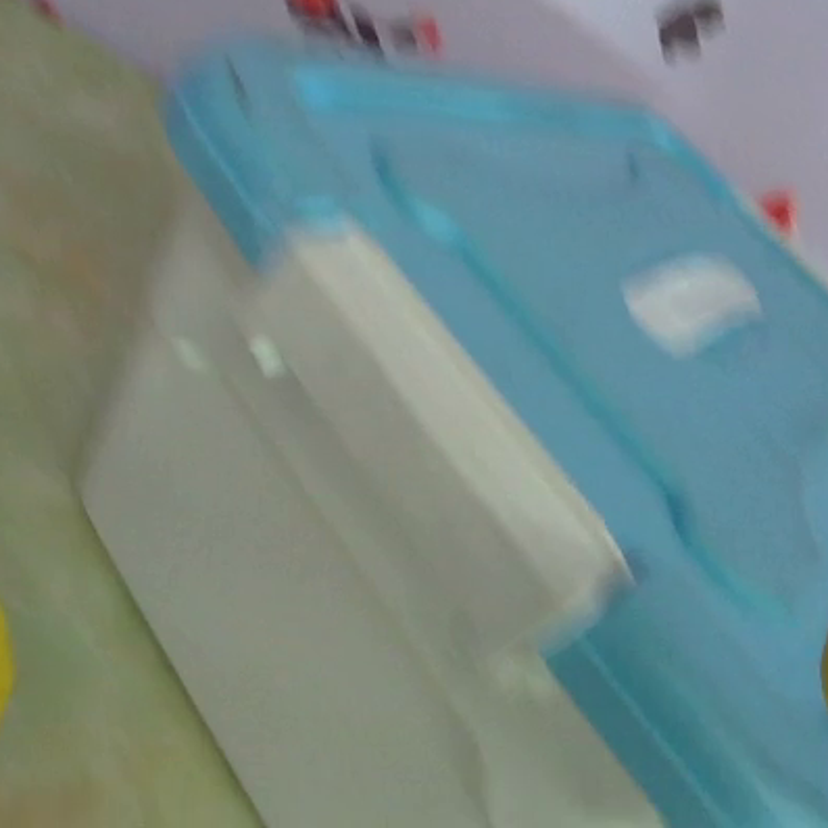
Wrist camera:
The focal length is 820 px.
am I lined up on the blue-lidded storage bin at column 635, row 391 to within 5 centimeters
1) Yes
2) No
2
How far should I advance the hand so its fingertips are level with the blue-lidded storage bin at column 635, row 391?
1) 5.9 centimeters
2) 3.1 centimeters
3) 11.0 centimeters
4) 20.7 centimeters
3
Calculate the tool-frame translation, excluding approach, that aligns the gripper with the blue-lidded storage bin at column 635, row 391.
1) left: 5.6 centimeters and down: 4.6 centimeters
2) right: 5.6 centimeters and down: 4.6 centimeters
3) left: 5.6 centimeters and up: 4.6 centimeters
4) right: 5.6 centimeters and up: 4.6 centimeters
2
